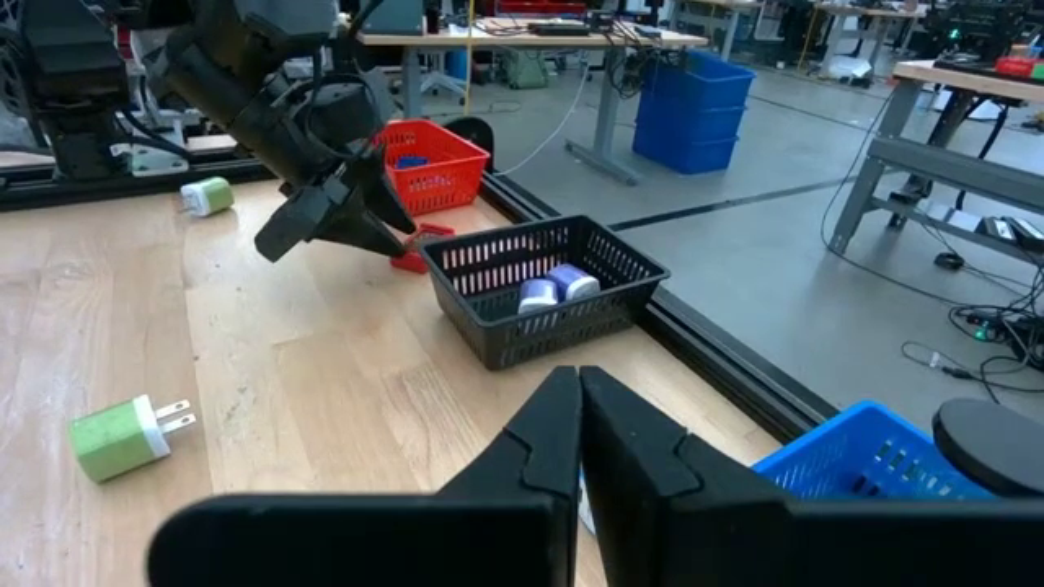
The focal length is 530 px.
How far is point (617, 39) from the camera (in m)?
2.318
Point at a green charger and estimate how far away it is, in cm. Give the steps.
Location: (118, 437)
Edge pixels: (121, 403), (145, 463)
Size in the image = sqrt((145 - 121)^2 + (463 - 403)^2) = 65 px
Actual size: about 3.3 cm
Distance = focal length * actual size / size in the image = 530 * 3.3 / 65 = 26.9 cm
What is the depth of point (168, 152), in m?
0.566
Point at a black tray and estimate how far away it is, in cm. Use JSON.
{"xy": [483, 261], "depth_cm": 42.0}
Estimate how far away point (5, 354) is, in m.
0.338
